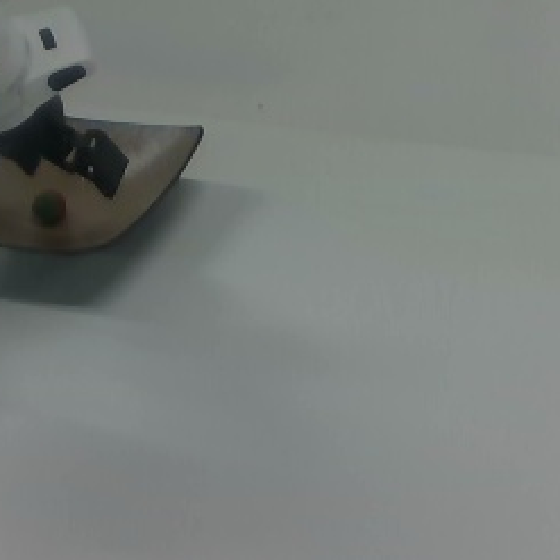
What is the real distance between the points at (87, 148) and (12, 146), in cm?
6.5
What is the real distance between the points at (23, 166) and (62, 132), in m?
0.120
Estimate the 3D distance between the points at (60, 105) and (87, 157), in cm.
5.1
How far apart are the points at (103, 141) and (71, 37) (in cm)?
11.2
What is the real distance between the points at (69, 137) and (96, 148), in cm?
2.9
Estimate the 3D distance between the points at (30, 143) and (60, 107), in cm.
4.3
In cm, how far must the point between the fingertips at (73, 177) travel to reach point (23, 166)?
4.8
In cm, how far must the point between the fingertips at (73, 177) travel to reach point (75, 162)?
7.4
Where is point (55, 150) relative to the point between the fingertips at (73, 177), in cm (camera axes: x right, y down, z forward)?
-0.6, -2.3, -9.2
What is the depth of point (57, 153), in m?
1.215
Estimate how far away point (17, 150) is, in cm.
117.6
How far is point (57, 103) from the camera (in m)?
1.183
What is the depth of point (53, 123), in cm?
117.6
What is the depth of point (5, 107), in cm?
110.9
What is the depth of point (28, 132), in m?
1.159
